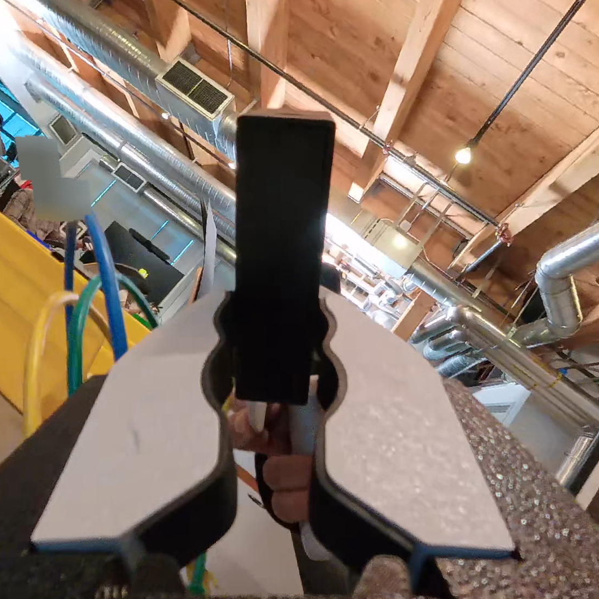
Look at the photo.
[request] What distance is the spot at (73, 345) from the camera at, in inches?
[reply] It's 7.6 in away.
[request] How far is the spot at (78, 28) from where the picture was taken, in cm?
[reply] 436.0 cm.
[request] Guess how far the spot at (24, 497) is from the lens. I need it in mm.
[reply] Approximately 63 mm.
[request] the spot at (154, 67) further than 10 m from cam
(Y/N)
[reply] N.
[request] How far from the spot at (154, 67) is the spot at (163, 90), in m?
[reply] That's roughly 0.255 m.
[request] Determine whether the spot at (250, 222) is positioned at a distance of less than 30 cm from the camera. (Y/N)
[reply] Y.
